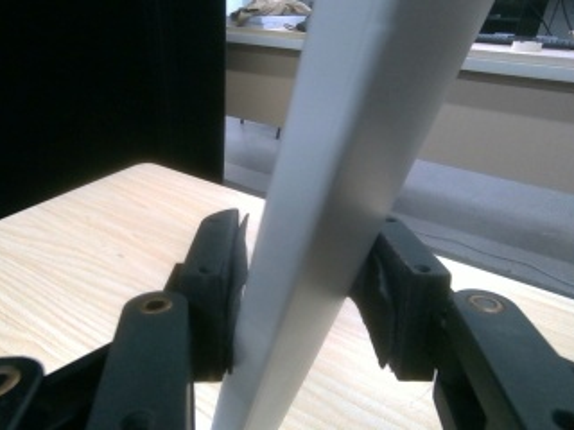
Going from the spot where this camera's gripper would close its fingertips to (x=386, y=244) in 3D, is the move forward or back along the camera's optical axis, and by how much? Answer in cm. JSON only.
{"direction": "back", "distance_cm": 2.3}

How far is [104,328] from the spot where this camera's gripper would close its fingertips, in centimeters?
29.0

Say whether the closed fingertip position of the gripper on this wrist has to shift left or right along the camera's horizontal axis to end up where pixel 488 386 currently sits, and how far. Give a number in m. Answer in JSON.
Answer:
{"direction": "right", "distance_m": 0.029}

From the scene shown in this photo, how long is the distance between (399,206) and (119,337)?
193.7 cm

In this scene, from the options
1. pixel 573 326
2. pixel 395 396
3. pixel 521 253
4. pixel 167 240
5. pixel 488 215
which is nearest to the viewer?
pixel 395 396

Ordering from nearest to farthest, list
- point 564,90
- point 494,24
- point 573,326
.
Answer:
point 573,326 → point 564,90 → point 494,24

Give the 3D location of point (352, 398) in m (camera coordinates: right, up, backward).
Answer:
(0.048, -0.137, -0.294)

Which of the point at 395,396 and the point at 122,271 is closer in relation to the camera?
the point at 395,396

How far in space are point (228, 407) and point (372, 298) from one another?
0.139 ft

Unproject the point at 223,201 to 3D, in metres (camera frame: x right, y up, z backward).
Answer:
(-0.090, 0.019, -0.544)

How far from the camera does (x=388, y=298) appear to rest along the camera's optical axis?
0.282ft

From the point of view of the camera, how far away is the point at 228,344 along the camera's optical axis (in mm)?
84

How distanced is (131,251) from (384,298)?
40.1cm

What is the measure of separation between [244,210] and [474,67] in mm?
1130

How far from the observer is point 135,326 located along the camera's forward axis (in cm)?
6.5

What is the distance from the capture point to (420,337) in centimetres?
8.2

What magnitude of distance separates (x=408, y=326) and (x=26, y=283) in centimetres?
41.6

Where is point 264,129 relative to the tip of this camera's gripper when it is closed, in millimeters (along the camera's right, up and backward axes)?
(-170, 629, -2738)

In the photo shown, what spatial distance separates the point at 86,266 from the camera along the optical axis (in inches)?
16.00

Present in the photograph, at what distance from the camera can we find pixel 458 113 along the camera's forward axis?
1425 millimetres

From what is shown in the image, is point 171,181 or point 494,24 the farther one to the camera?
point 494,24

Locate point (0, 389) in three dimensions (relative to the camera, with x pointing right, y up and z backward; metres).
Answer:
(-0.045, -0.027, -0.058)

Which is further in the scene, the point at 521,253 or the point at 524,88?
the point at 521,253

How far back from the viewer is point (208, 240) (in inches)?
3.59

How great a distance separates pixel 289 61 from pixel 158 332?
5.583ft

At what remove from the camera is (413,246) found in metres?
0.089

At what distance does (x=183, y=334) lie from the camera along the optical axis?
65 mm
